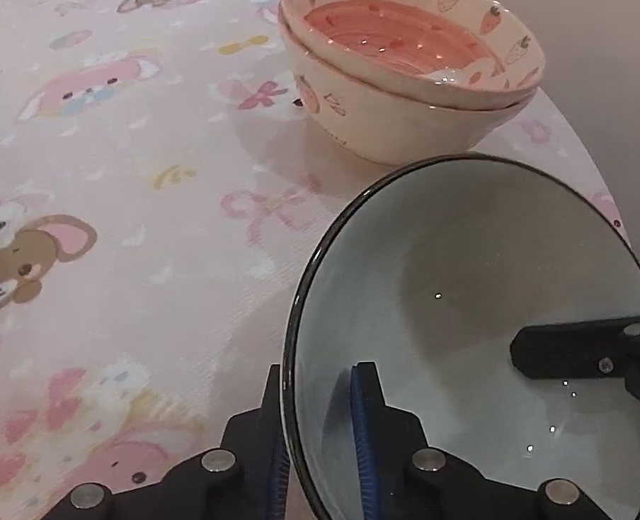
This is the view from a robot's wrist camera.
Which of the two, the point at (88, 56) or the point at (569, 487), is further from the camera?
Answer:
point at (88, 56)
Depth check: which is nearer the camera, the point at (600, 306) or the point at (221, 290)?
Answer:
point at (600, 306)
I want to know how far the point at (573, 346) is from the camera. Report lengths in cm. Digits only.
Answer:
11.4
How far is the point at (378, 300) from me, looking through this camera? Report lengths in cm. Digits only.
Answer:
12.7
Could you estimate how far the point at (512, 397) is from the camera? Report lengths in cm. Digits only.
Answer:
13.3
